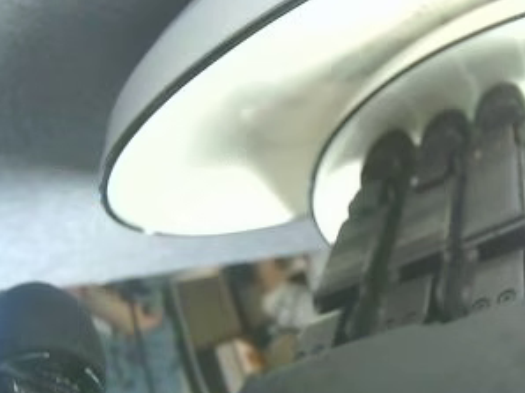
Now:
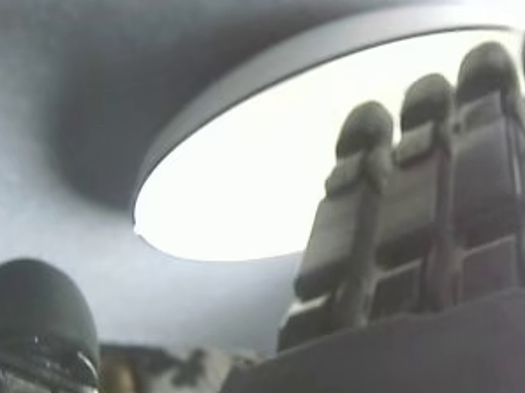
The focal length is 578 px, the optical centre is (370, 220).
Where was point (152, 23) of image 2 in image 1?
out of view
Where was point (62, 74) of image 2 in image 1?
out of view
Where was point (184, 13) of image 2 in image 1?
out of view
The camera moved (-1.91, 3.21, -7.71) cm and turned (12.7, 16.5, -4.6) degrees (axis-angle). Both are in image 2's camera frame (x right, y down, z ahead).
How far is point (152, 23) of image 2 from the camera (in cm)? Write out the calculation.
In image 1: out of view, so can't triangulate
Depth ≈ 17.3 cm
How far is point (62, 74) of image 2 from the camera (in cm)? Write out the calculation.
In image 1: out of view, so can't triangulate
Depth ≈ 17.8 cm
